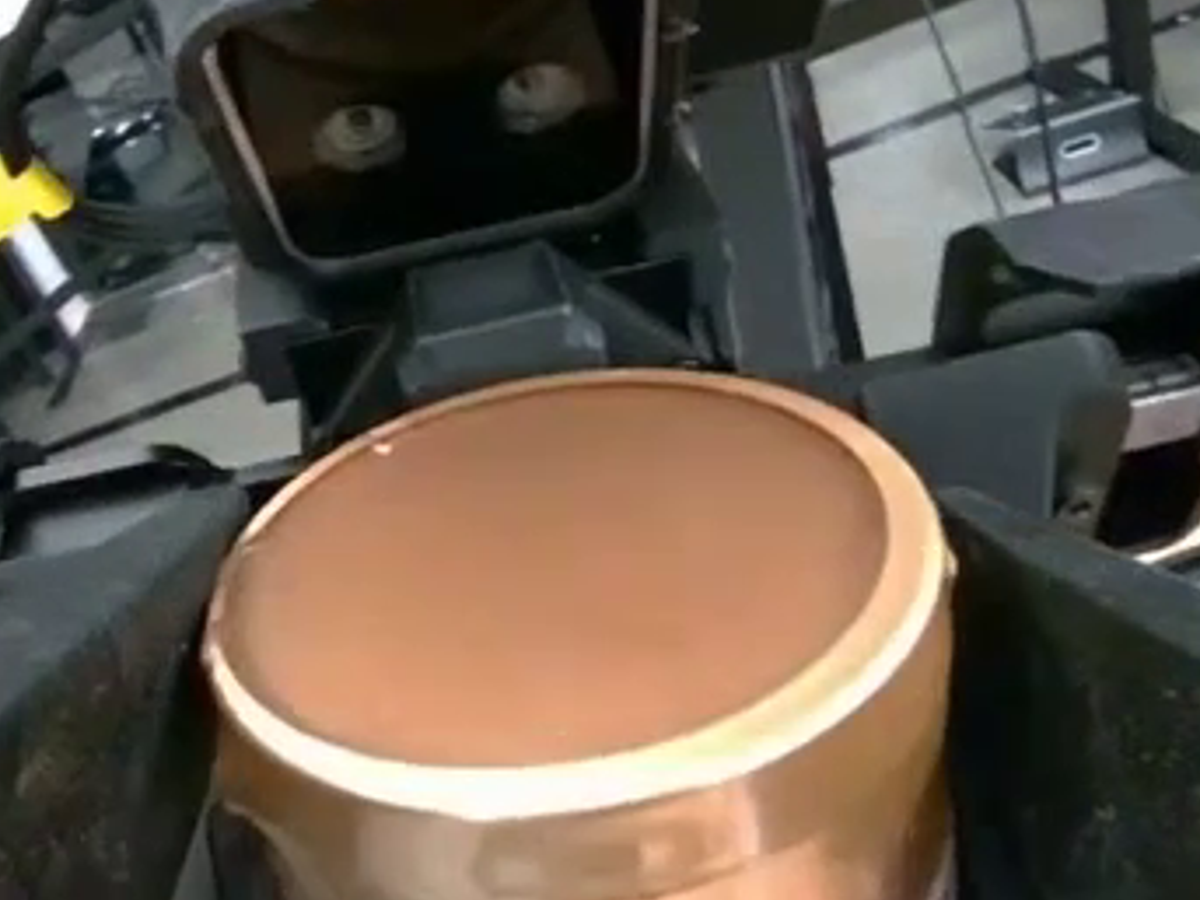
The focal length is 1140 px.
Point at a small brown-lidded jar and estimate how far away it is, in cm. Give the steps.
Pixel: (582, 621)
Endpoints: (208, 668), (946, 668)
Size in the image = 946 - 208 = 738 px
Physical size ≈ 5.6 cm
Distance from the camera = focal length · physical size / size in the image = 1140 · 5.6 / 738 = 8.7 cm
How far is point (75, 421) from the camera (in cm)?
280.7
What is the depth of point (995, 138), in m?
2.446
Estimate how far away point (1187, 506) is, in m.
0.151
